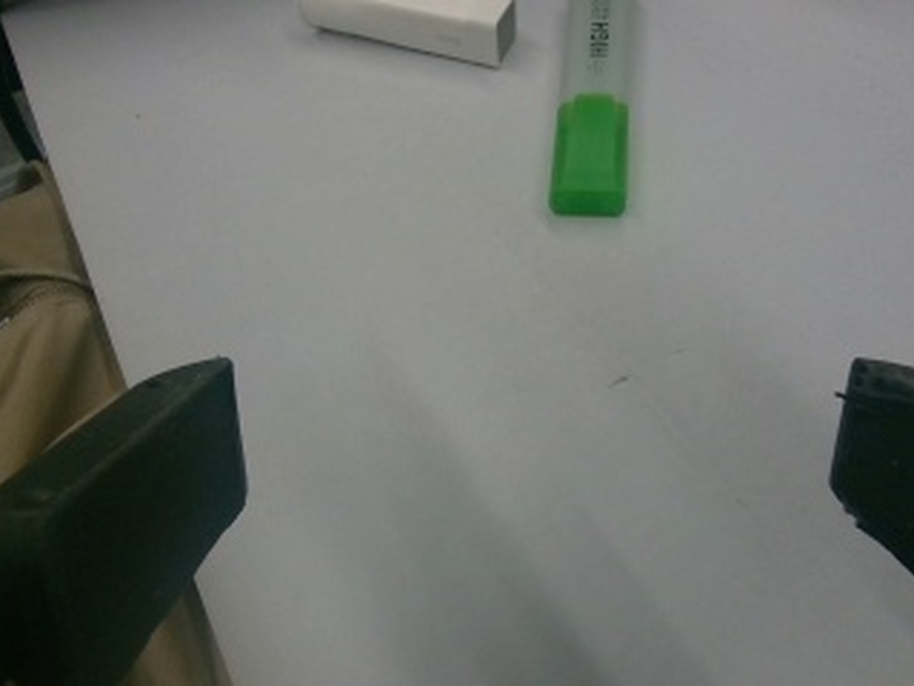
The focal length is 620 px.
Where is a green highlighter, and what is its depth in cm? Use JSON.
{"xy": [595, 110], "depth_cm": 20.2}
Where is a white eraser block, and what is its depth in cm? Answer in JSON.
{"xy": [464, 30], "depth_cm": 23.1}
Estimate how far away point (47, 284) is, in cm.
24.7
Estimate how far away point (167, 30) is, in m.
0.282
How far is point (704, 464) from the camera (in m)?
0.154
